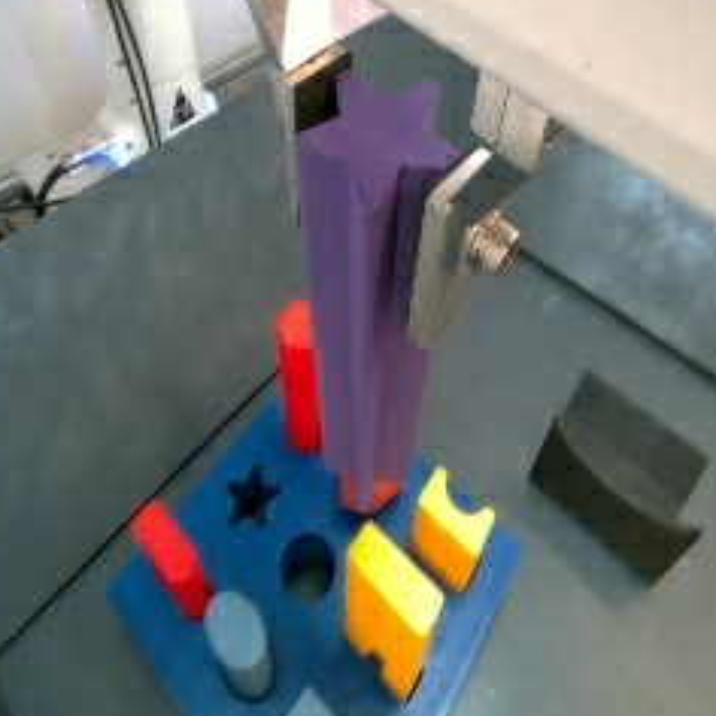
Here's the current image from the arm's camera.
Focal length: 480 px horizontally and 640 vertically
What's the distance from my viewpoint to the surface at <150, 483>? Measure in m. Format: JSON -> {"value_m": 0.434}
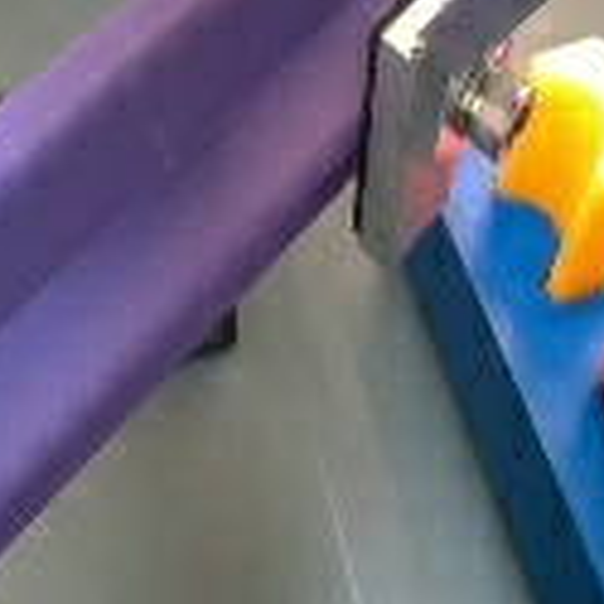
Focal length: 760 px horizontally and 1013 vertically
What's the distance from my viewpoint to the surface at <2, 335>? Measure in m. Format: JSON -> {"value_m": 0.119}
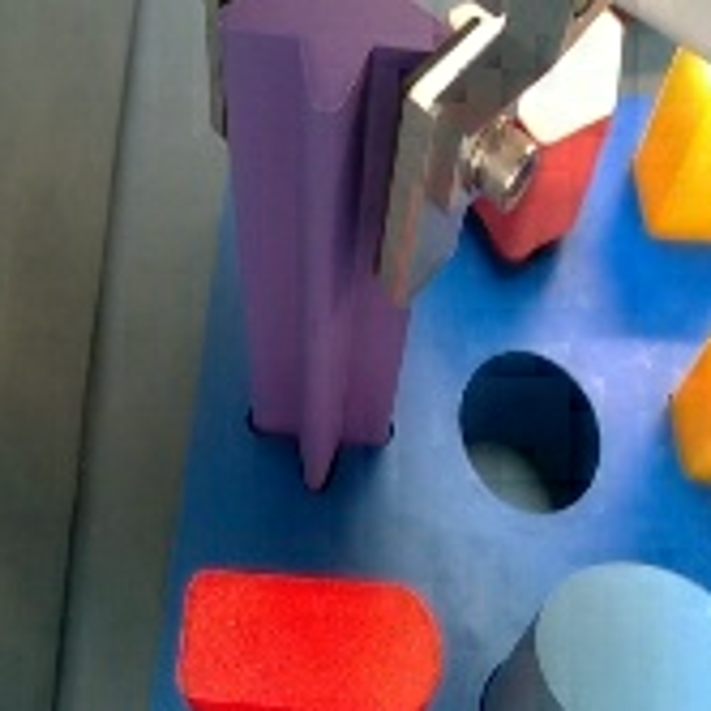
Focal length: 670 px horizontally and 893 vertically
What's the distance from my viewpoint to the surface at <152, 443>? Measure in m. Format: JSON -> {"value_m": 0.265}
